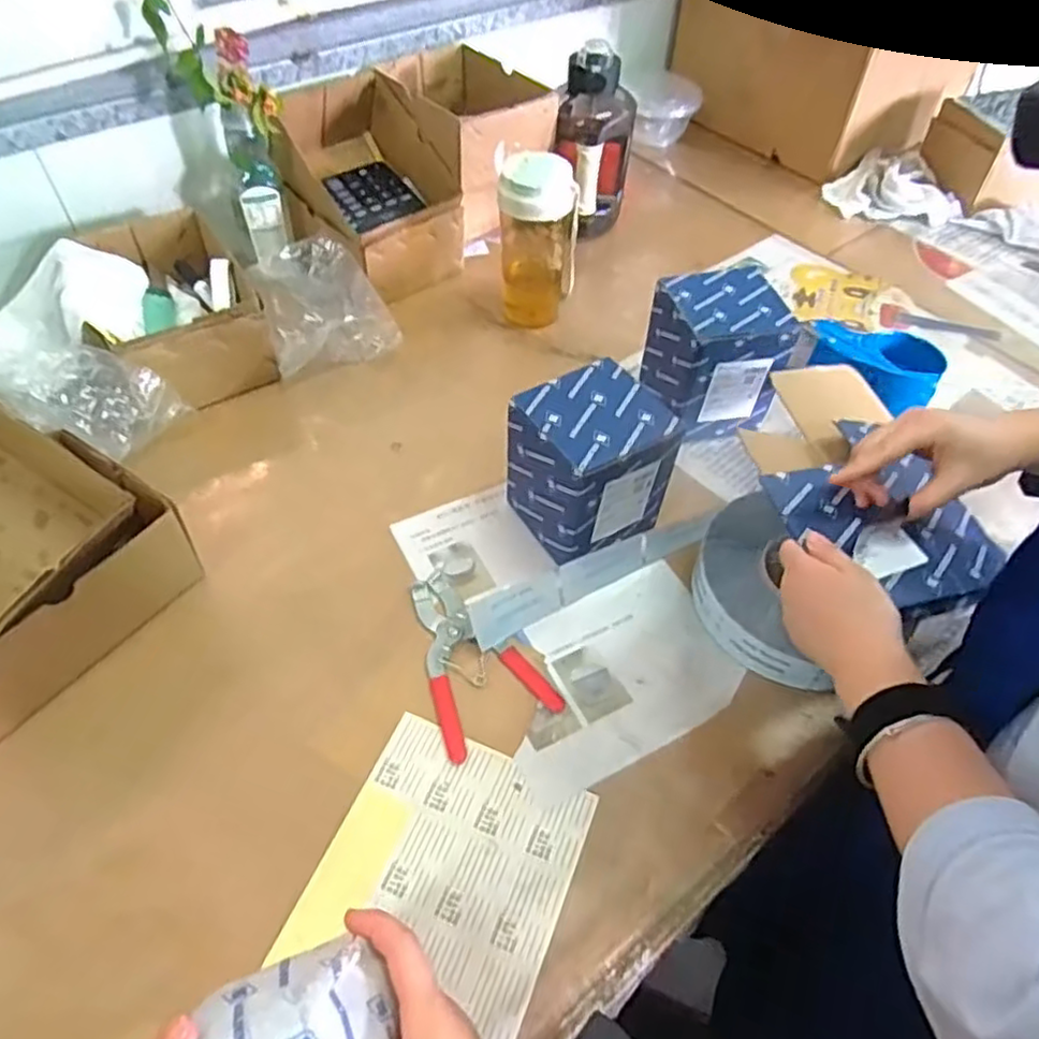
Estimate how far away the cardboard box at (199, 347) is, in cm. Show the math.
Edge pixels: (146, 216), (215, 405)
Physical size ≈ 21.7 cm
Size in pixels = √((215 - 146)² + (405 - 216)²) = 201 px
Focal length ≈ 710 px
Distance = focal length · physical size / size in pixels = 710 · 21.7 / 201 = 76.7 cm
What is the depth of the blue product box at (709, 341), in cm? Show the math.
Edge pixels: (642, 351), (811, 351)
Physical size ≈ 17.2 cm
Size in pixels = 811 - 642 = 169 px
Distance = focal length · physical size / size in pixels = 710 · 17.2 / 169 = 72.3 cm
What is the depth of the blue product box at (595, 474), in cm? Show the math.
Edge pixels: (594, 361), (594, 551)
Physical size ≈ 16.8 cm
Size in pixels = 551 - 361 = 190 px
Distance = focal length · physical size / size in pixels = 710 · 16.8 / 190 = 62.8 cm
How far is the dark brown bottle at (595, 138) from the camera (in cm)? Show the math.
Edge pixels: (608, 43), (578, 236)
Physical size ≈ 25.5 cm
Size in pixels = √((608 - 578)² + (236 - 43)²) = 195 px
Distance = focal length · physical size / size in pixels = 710 · 25.5 / 195 = 92.8 cm
